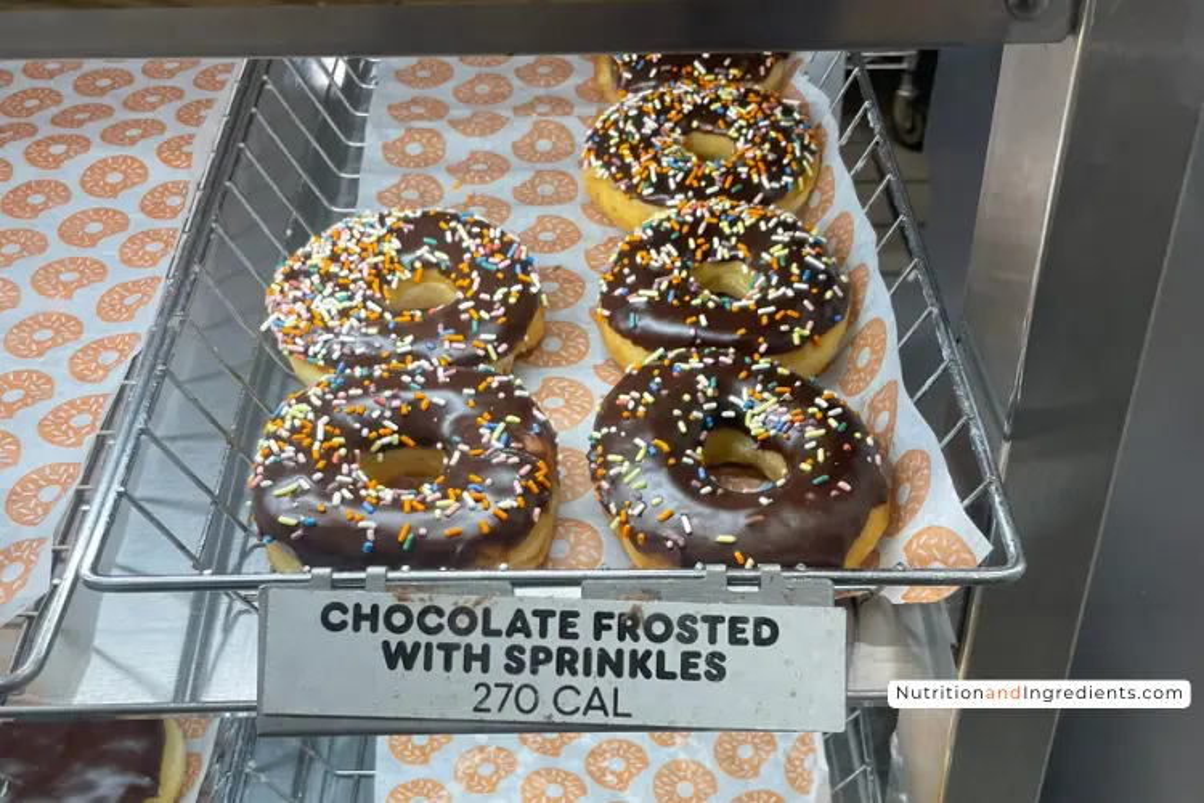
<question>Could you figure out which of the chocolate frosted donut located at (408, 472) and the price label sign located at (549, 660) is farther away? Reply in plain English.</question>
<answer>Of the chocolate frosted donut located at (408, 472) and the price label sign located at (549, 660), the one sitting further away is the chocolate frosted donut.</answer>
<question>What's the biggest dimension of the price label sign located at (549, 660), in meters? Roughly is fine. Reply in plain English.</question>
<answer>The real-world length of the price label sign located at (549, 660) comes to approximately 0.15 meters.</answer>
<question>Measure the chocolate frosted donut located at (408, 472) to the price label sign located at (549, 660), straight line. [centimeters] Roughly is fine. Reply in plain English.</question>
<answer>The distance from the chocolate frosted donut located at (408, 472) to the price label sign located at (549, 660) is 17 centimeters.</answer>
